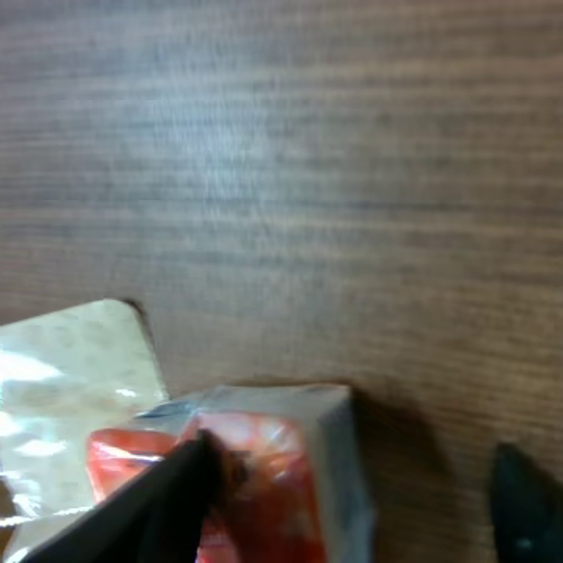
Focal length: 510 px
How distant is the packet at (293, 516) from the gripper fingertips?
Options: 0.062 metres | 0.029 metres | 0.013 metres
0.013 metres
